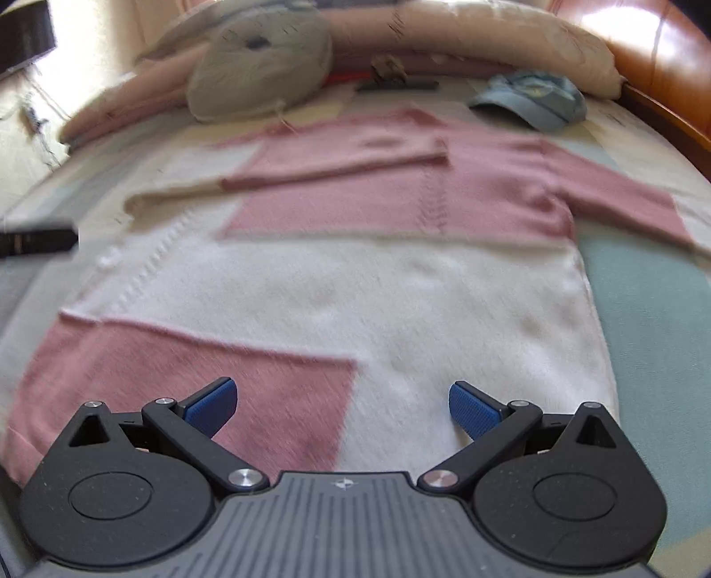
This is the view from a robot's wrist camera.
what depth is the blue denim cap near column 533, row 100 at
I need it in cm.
37.3 centimeters.

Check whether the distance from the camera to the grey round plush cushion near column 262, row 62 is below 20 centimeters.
No.

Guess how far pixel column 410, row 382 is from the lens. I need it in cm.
15.8 centimeters.

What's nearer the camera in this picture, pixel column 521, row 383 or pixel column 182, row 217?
Pixel column 521, row 383.

